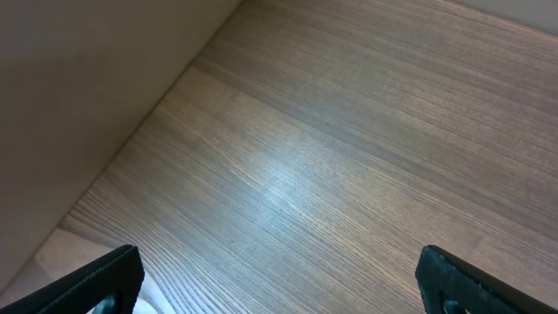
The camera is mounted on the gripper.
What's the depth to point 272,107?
Around 42.3 centimetres.
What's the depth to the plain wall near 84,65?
Around 34.7 centimetres.
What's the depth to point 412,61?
Around 39.9 centimetres.
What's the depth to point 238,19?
Around 49.1 centimetres.
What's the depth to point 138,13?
Around 36.9 centimetres.
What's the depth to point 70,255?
Around 41.8 centimetres.
